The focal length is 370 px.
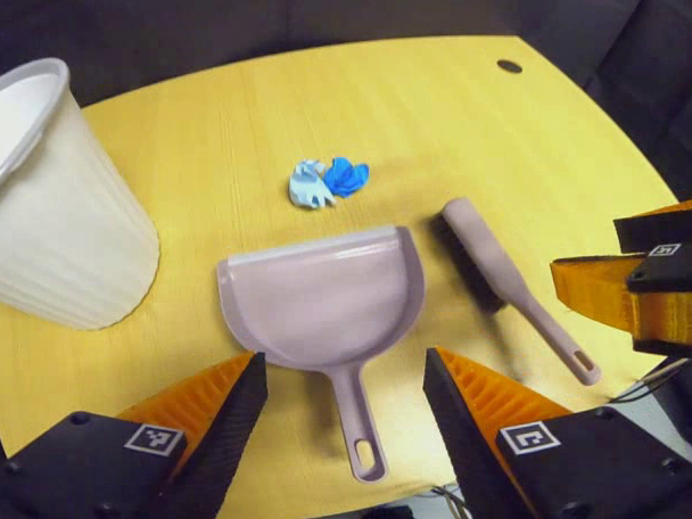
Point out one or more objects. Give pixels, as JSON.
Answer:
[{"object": "dustpan", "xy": [322, 302]}, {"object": "garbage bin", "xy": [29, 198]}, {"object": "desktop", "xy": [546, 153]}, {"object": "trash", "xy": [326, 181]}]

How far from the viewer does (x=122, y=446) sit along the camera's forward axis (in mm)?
64

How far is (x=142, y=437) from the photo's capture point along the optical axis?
7.0 cm

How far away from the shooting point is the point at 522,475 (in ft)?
0.180

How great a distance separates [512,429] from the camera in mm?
71

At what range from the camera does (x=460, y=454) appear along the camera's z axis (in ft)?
0.274

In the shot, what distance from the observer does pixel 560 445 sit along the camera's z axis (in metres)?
0.061
